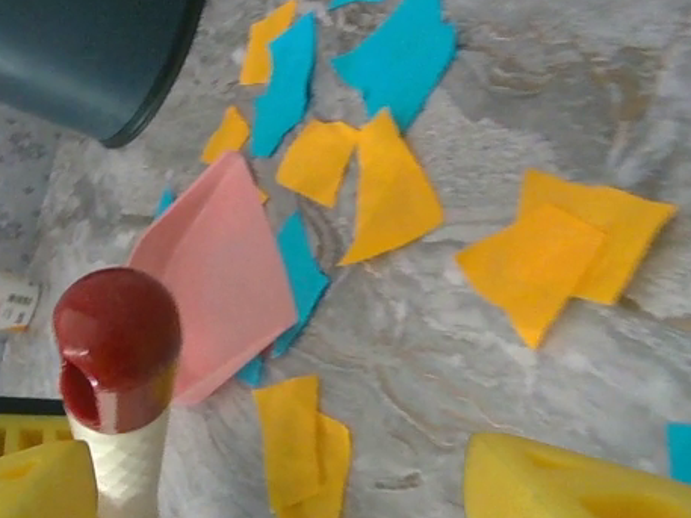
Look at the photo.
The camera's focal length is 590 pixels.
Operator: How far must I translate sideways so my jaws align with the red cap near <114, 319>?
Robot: 2.8 centimetres left
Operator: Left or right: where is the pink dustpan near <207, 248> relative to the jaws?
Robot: left
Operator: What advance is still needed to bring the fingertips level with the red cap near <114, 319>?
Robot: 1.5 centimetres
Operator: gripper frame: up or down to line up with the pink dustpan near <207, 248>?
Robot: down
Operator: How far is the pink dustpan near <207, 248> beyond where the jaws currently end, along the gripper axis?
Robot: 29.4 centimetres
